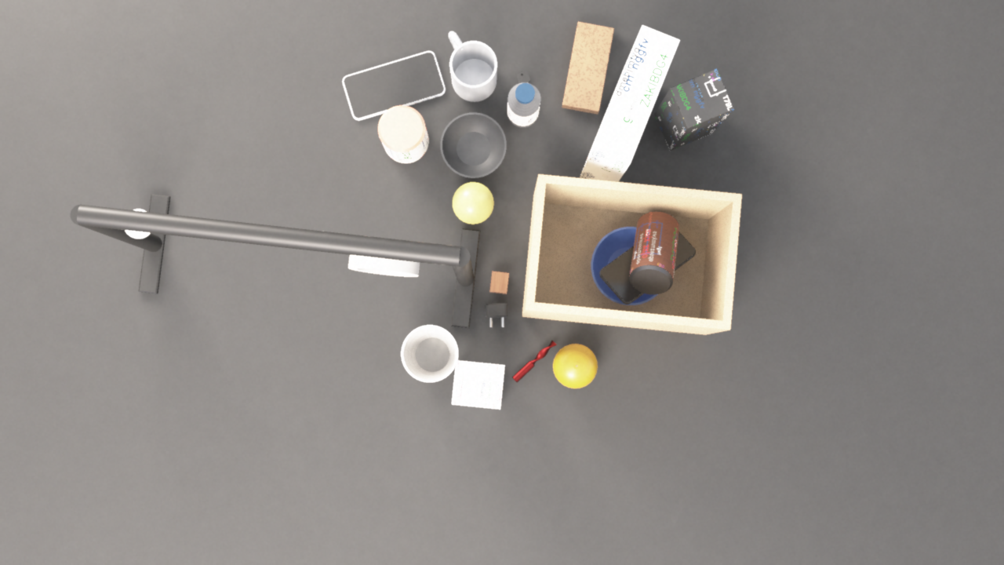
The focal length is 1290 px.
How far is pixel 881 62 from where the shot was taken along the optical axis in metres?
2.141

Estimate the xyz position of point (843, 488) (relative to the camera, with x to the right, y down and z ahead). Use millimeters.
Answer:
(551, 332, 2089)

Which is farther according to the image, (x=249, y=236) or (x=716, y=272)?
(x=716, y=272)

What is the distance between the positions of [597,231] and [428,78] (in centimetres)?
37.4

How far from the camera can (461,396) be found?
1912 mm

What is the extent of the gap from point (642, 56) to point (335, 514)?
34.23 inches

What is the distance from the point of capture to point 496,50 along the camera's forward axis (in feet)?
7.012

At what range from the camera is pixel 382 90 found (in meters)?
2.123

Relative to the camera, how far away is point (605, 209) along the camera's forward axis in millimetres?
2114

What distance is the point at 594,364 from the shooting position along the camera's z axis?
6.727 feet

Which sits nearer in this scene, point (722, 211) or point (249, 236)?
point (249, 236)

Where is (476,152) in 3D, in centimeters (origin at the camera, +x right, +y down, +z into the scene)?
(-4.2, -21.3, 212.1)

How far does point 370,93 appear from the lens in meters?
2.122

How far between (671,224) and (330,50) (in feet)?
2.077

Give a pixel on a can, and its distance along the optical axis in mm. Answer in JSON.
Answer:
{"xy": [654, 253], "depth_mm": 1950}

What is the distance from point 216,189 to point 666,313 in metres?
0.762

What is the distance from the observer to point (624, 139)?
1.849m
